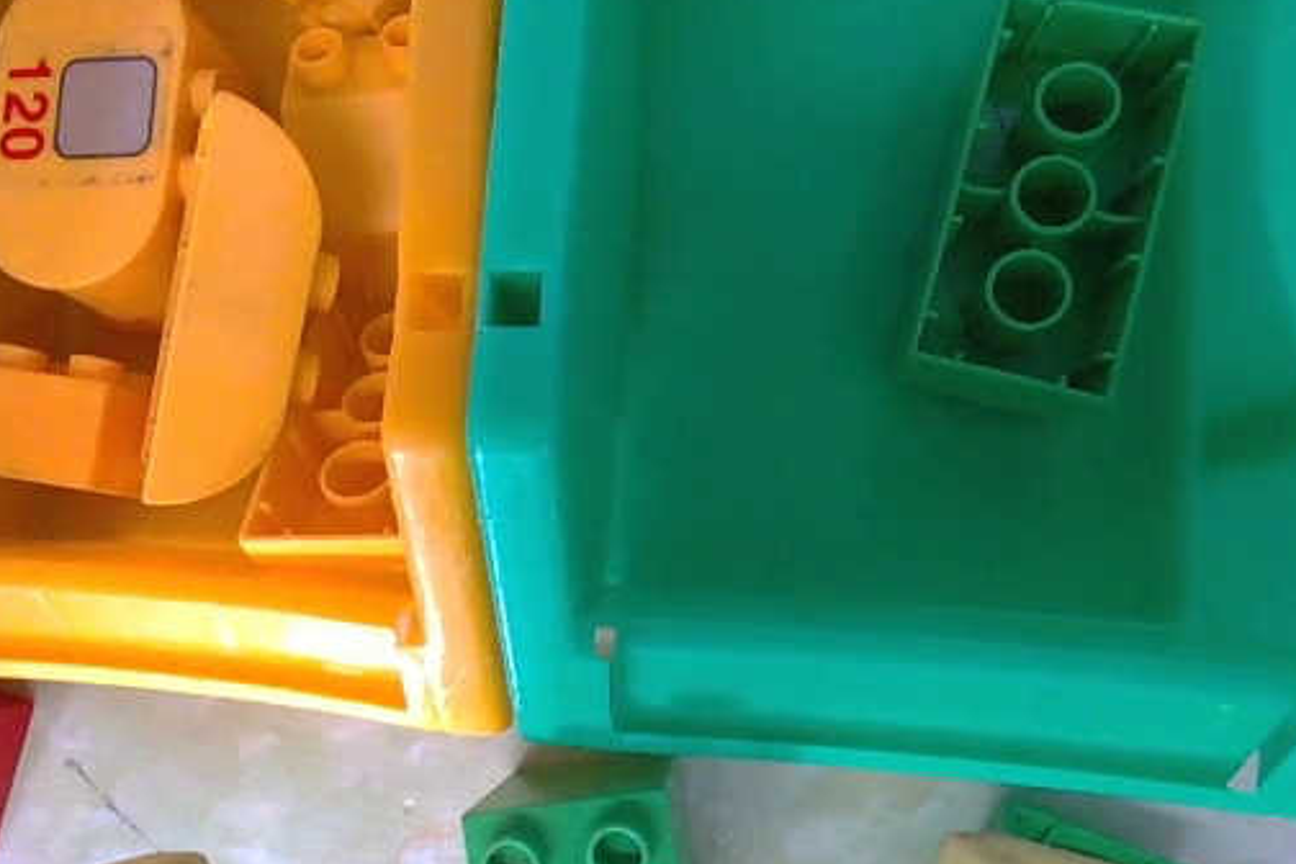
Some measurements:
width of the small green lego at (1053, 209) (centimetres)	3.1
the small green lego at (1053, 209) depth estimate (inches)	6.5
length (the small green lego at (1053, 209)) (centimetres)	6.6
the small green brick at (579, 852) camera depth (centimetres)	14.9
